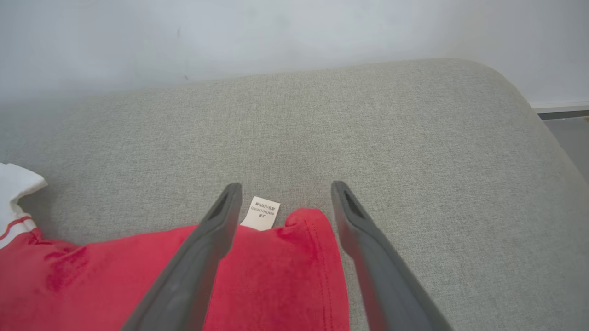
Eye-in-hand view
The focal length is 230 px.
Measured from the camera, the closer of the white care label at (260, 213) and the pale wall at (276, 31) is the white care label.
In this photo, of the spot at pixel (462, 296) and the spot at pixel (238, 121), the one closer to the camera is the spot at pixel (462, 296).
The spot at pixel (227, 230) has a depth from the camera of 3.5 inches.
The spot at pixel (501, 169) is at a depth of 8.7 inches.
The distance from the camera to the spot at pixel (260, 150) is 9.2 inches.
